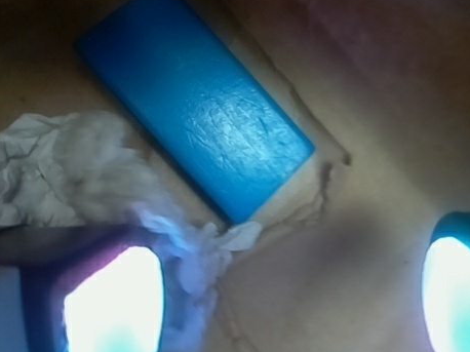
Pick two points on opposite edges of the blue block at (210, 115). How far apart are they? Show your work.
Physical span ~ 6.4 cm
Edge pixels: (117, 11), (277, 189)
Apparent span = sqrt((277 - 117)**2 + (189 - 11)**2) = 239 px
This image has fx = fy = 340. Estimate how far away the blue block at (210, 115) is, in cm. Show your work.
Distance from the camera = focal length * physical span / apparent span = 340 * 6.4 / 239 = 9.1 cm
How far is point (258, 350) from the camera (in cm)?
9.6
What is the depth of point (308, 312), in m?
0.101
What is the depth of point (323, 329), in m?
0.101
